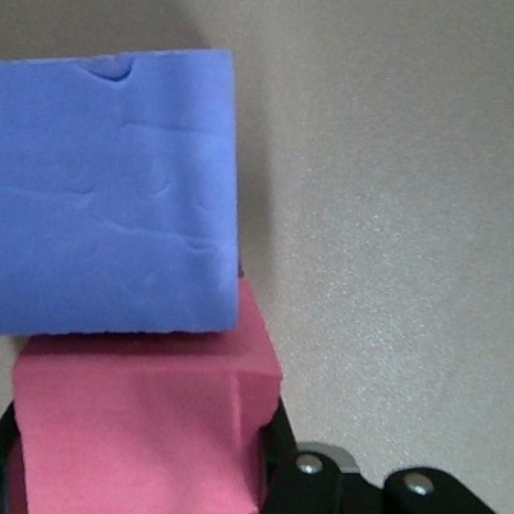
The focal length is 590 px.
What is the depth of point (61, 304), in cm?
12.6
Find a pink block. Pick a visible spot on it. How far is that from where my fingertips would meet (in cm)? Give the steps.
Where the fingertips would meet: pixel (148, 408), depth ≈ 16.4 cm
Pink block: pixel (139, 423), depth ≈ 12.6 cm
Forward = object depth − fingertip depth = 12.6 − 16.4 = -3.8 cm
Right of the fingertips ≈ 0.0 cm
Down from the fingertips ≈ -1.0 cm
Straight-line distance = √(forward² + right² + down²) = √((-3.8)² + 0.0² + (-1.0)²) = 3.9 cm
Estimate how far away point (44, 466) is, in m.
0.13
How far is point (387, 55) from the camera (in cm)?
17.2
